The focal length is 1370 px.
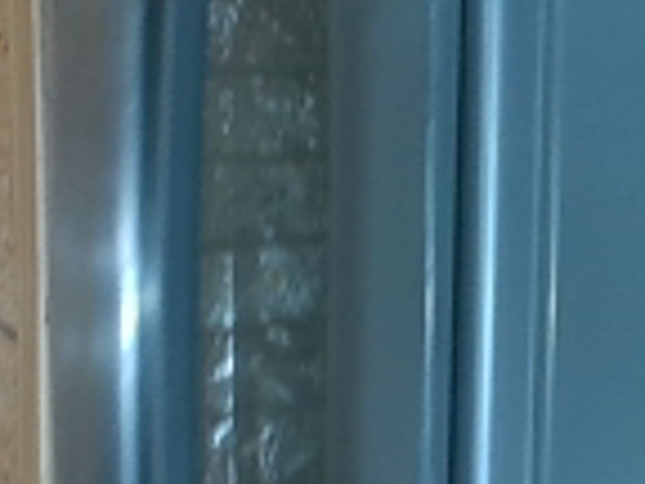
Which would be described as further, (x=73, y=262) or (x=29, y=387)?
(x=29, y=387)

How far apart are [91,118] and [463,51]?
2.10 inches

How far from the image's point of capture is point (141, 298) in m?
0.163

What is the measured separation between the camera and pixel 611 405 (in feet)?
0.650

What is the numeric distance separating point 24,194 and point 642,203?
24.4cm

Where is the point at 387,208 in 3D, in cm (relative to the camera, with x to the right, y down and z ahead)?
(0.9, -0.5, 19.9)

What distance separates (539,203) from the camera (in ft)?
0.624

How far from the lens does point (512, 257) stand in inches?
7.51

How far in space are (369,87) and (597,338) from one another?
0.161ft

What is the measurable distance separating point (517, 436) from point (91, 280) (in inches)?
2.62

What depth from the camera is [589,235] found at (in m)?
0.192

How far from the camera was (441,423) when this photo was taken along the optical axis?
7.80 inches

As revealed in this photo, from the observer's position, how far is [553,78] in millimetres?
188

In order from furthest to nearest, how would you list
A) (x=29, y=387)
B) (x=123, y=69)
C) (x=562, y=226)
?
(x=29, y=387), (x=562, y=226), (x=123, y=69)

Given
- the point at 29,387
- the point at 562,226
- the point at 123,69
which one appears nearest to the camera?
the point at 123,69

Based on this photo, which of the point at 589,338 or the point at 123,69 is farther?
the point at 589,338

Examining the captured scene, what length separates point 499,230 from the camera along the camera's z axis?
19.0cm

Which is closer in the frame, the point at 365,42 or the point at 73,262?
the point at 73,262

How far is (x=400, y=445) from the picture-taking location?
20.2cm

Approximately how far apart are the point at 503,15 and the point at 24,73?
0.234 metres

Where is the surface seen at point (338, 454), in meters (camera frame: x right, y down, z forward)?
(0.002, 0.033, 0.211)

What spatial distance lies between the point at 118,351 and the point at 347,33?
0.061 metres

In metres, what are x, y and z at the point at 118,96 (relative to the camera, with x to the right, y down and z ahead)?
(-0.023, -0.017, 0.162)
